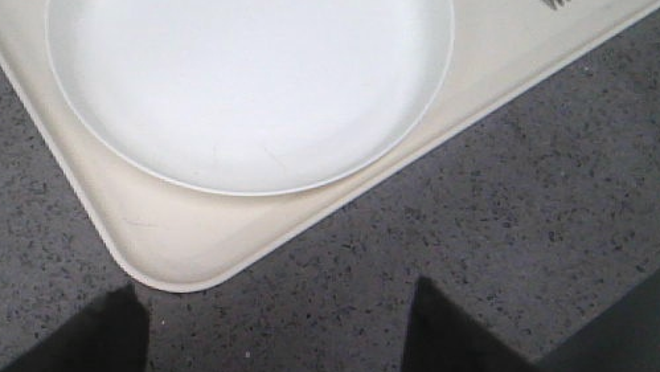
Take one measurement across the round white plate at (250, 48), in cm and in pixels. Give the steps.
True size ≈ 18.2 cm
Edges: (48, 48), (450, 48)
Size in the image = 450 − 48 = 402 px
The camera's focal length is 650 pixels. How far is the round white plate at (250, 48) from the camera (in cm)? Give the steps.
Depth = focal length × true size ÷ size in the image = 650 × 18.2 ÷ 402 = 29.4 cm
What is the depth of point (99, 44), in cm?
30.7
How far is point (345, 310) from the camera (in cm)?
26.6
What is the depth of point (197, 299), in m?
0.267
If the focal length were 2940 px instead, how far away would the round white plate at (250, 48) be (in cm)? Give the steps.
Depth = focal length × true size ÷ size in the image = 2940 × 18.2 ÷ 402 = 133.1 cm
